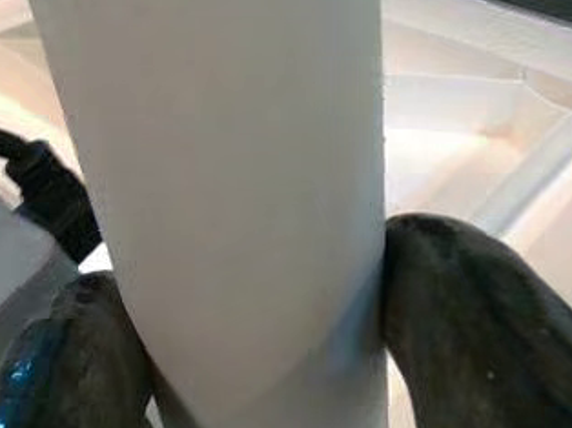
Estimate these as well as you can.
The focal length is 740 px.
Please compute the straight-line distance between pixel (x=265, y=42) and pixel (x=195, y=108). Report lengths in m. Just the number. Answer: 0.009
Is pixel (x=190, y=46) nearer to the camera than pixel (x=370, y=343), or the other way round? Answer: pixel (x=190, y=46)
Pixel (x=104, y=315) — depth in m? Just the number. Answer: 0.082
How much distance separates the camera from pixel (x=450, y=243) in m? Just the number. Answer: 0.083
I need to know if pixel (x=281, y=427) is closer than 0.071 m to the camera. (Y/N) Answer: N
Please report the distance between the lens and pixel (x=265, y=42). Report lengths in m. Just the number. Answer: 0.065
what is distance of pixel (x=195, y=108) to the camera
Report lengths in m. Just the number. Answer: 0.066
